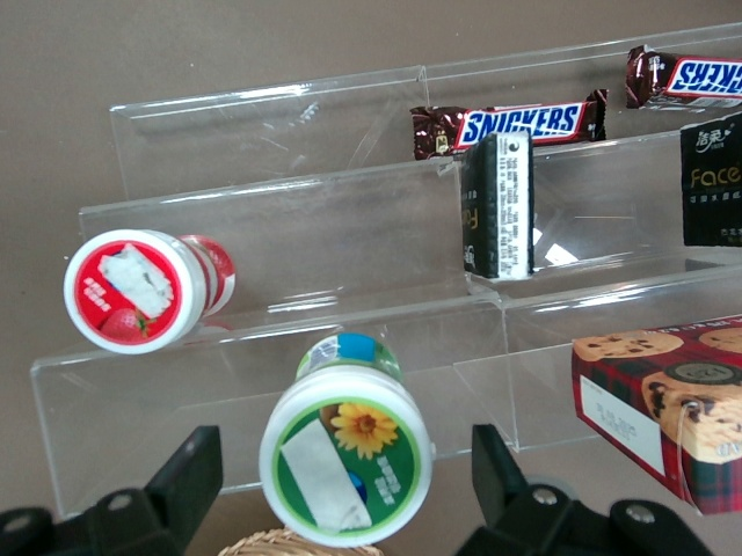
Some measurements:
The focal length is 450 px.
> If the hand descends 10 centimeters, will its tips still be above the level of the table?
yes
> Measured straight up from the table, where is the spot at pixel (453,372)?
13.0 centimeters
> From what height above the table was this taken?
36.6 centimeters
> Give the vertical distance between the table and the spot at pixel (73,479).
14.5 centimeters
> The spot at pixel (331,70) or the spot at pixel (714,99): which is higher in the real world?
the spot at pixel (714,99)
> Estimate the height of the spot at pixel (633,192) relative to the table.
2.7 centimeters
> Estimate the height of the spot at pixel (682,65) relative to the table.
5.5 centimeters
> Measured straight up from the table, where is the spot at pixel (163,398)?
11.2 centimeters
